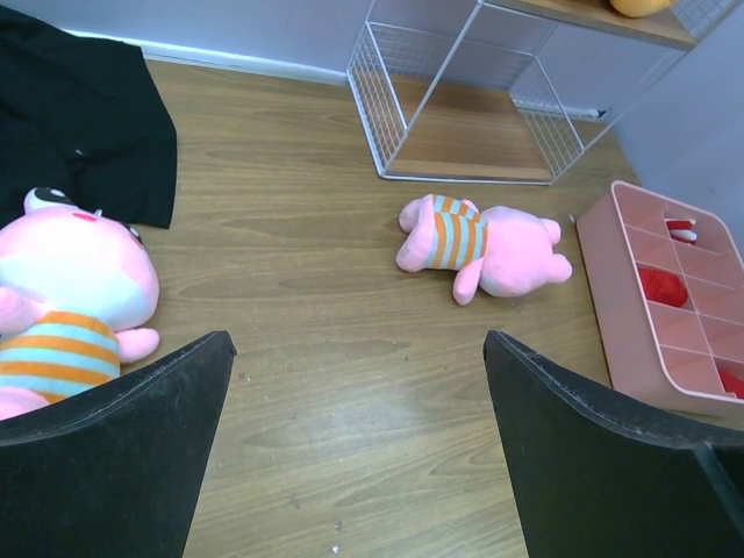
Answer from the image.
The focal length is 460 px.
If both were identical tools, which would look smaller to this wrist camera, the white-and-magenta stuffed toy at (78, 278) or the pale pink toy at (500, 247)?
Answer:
the pale pink toy
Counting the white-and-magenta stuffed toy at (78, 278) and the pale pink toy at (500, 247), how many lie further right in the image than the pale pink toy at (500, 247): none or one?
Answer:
none
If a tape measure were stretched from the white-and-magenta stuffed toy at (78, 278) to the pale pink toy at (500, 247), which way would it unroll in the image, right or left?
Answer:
right
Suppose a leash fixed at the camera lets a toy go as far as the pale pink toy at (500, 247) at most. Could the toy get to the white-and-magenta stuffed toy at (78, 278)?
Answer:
yes
